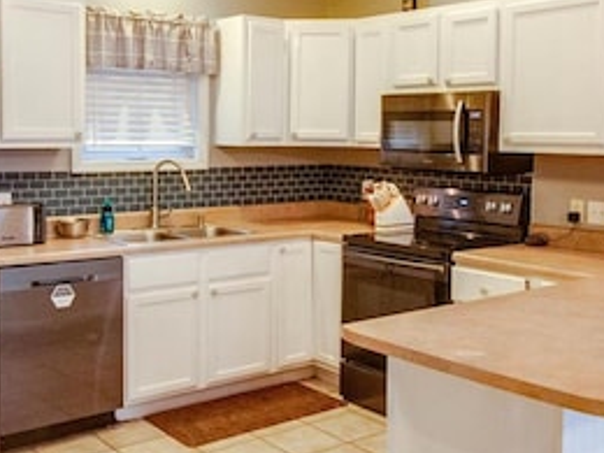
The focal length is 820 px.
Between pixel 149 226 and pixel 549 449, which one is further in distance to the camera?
pixel 149 226

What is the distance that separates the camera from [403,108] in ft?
14.4

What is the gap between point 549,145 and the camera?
12.3ft

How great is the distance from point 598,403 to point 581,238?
2.37 metres

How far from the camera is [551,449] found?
6.67 ft

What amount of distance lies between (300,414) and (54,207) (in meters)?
1.69

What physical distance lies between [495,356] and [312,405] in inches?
95.6

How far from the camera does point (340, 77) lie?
4768 millimetres

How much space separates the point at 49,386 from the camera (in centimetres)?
370

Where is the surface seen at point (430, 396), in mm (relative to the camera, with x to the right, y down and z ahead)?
(357, 471, 2301)

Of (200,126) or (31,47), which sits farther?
(200,126)

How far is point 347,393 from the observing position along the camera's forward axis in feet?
14.5

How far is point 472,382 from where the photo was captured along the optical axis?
7.01ft

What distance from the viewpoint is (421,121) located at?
14.0ft

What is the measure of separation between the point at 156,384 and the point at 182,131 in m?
1.56

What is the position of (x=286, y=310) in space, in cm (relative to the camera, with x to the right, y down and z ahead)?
(-9, 47, 459)

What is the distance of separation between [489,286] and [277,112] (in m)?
1.77

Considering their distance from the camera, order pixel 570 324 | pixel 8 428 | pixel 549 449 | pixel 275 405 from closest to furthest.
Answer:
pixel 549 449
pixel 570 324
pixel 8 428
pixel 275 405

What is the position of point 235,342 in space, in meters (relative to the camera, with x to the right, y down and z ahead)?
(-0.36, 0.62, 4.39)

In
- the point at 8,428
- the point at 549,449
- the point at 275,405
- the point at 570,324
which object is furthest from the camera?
the point at 275,405

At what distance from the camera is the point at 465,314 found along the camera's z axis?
2582mm

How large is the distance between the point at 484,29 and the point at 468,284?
1.23 metres
